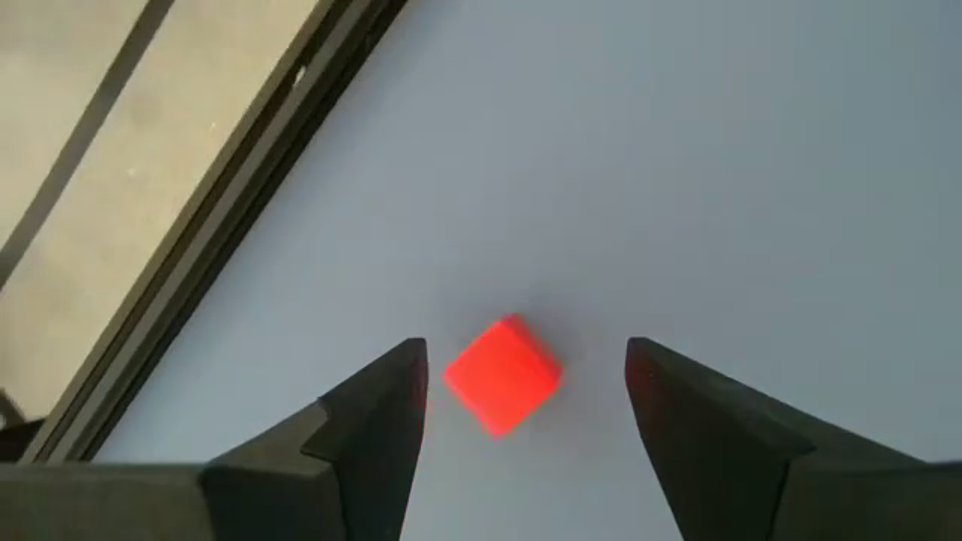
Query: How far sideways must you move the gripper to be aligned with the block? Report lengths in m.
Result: 0.004 to the left
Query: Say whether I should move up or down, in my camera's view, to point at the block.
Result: down
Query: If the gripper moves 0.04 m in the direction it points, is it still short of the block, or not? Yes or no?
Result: Yes
